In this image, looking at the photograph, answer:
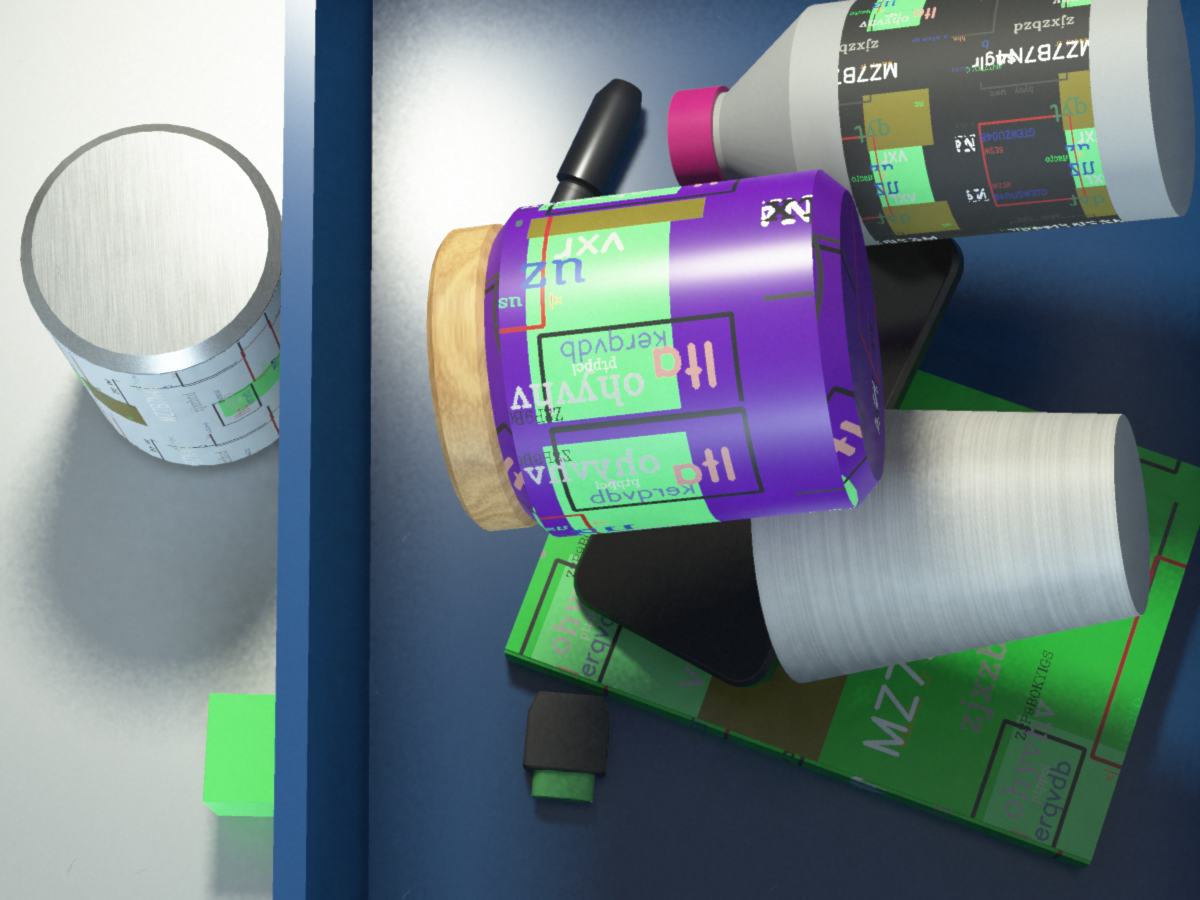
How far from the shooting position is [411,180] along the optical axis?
888 mm

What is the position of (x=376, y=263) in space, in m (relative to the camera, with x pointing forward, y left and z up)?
(0.881, 0.071, 0.059)

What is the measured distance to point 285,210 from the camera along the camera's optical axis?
70.9cm

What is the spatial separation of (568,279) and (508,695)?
20.7cm

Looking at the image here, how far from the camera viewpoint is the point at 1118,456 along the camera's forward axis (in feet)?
2.368

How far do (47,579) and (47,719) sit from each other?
0.044 m

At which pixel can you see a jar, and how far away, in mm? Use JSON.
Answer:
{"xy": [659, 358], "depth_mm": 666}

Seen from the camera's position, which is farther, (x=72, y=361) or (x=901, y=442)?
(x=72, y=361)

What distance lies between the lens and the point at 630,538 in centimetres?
82.7

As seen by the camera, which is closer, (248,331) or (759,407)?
(759,407)

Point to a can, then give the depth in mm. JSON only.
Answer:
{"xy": [164, 288], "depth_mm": 767}

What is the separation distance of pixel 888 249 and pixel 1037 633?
130 millimetres

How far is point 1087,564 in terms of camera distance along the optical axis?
713 mm

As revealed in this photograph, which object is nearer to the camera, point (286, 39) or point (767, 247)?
point (767, 247)

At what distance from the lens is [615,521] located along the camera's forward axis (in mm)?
697

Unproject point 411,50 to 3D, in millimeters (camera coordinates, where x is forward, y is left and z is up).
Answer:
(900, 61, 130)

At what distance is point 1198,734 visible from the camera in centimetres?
84.0

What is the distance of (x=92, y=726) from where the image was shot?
2.779 ft

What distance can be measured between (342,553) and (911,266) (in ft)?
0.602
